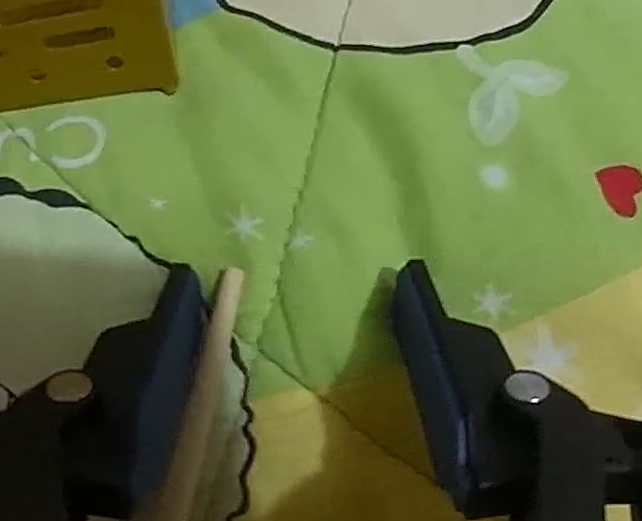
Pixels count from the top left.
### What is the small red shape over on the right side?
It is a red heart printed on the fabric.

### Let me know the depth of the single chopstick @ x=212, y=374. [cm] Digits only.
12.0

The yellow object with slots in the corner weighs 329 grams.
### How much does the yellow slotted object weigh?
329 grams

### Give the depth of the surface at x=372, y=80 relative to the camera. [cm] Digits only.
15.1

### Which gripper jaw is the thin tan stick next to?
The left jaw

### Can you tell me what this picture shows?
A dark two-jawed gripper with a thin tan stick by one jaw is held over a colorful quilted fabric, with part of a yellow slotted object in the top left corner.

